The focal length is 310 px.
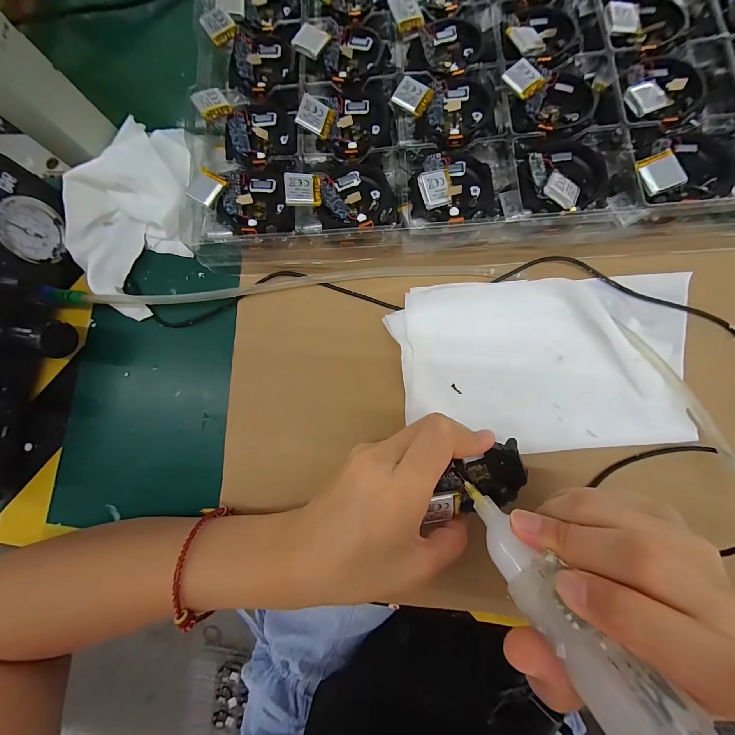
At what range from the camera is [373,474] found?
0.152m

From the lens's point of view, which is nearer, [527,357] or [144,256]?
[527,357]

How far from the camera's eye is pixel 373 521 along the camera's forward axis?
0.144 metres

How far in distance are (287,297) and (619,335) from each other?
0.229m

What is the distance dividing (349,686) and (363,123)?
48.1 centimetres

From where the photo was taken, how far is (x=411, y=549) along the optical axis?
0.159 m

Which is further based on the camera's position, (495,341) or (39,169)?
(39,169)

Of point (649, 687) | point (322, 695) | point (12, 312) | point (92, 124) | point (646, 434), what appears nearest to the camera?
point (649, 687)

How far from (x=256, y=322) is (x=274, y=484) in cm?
12.1

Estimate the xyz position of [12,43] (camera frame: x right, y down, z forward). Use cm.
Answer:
(-22.5, -20.6, 19.7)

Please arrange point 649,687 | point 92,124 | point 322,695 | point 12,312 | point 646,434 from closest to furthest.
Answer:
1. point 649,687
2. point 646,434
3. point 12,312
4. point 92,124
5. point 322,695

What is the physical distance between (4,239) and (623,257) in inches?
17.48

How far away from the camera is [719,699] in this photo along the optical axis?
79mm

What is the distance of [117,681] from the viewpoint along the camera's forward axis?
35.40 inches

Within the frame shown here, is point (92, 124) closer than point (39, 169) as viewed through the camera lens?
Yes

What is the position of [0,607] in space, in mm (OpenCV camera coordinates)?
(-210, 138, 178)

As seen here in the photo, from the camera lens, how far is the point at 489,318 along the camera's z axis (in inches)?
8.47

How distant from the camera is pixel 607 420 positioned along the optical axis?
200 mm

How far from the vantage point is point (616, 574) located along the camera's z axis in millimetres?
102

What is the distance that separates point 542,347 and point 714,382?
4.79 inches

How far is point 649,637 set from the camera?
0.287ft

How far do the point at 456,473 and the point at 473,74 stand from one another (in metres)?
0.271

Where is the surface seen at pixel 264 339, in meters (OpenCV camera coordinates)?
(-0.078, -0.021, 0.235)
